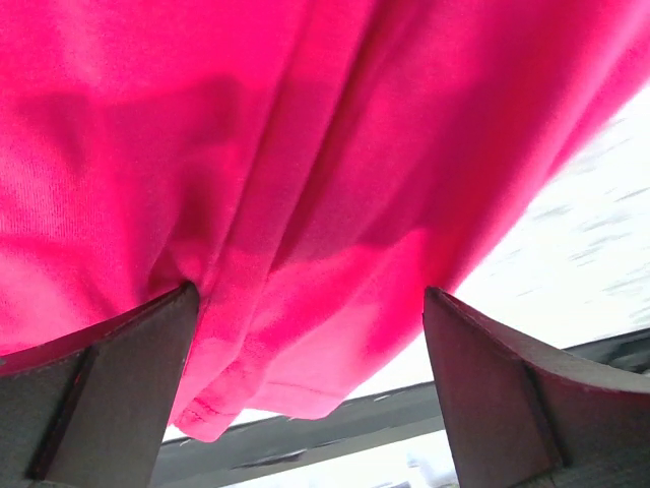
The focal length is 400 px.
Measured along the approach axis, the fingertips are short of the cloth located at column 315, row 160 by 11 mm.
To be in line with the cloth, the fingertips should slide 3 mm right.
